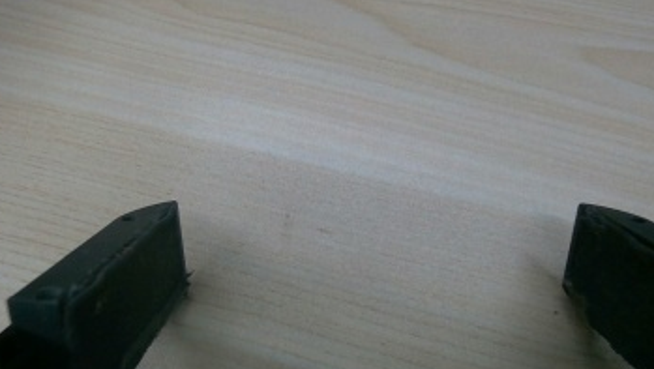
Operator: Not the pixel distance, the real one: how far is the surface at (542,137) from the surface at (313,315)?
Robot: approximately 10.0 cm
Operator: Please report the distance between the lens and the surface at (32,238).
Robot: approximately 12.9 cm
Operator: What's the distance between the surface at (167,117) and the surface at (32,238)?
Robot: approximately 5.8 cm
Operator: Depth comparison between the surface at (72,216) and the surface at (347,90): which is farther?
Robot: the surface at (347,90)
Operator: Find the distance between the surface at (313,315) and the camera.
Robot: approximately 11.4 cm
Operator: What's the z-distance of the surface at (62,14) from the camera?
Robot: approximately 18.3 cm
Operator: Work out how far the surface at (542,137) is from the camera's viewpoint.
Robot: approximately 14.2 cm
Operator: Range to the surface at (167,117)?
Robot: approximately 15.1 cm
